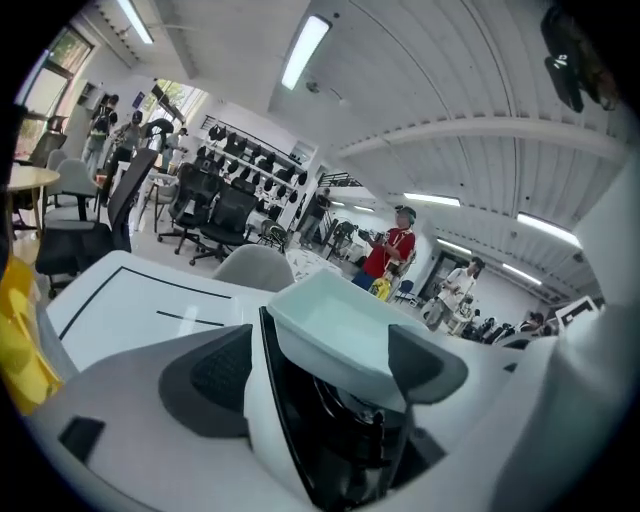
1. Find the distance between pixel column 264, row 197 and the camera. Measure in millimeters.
2629
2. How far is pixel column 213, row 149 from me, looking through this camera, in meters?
1.917
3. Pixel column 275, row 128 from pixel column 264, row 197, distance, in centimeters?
694.5
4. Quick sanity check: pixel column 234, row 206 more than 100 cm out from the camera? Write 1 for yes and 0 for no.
1
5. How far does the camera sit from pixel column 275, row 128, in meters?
6.421
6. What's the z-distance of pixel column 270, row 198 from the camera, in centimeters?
267.8
